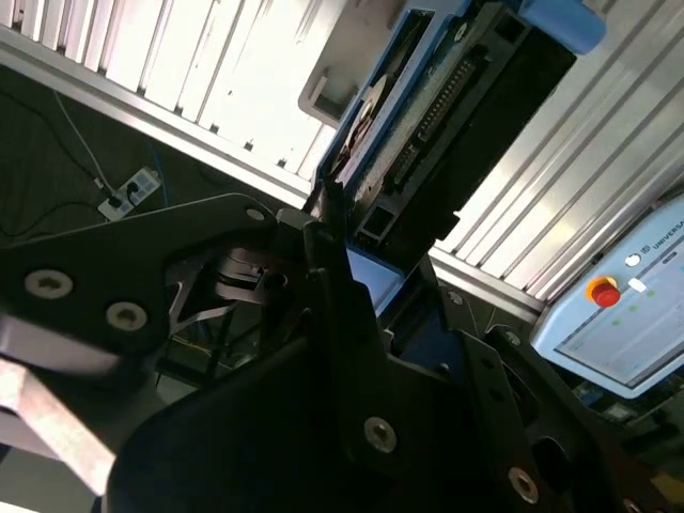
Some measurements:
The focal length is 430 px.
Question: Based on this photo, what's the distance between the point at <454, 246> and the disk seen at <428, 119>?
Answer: Approx. 44.1 cm.

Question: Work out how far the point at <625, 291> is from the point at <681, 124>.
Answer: Approx. 20.1 cm.

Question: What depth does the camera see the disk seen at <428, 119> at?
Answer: Approx. 10.8 cm.

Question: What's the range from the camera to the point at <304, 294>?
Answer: Approx. 9.3 cm.

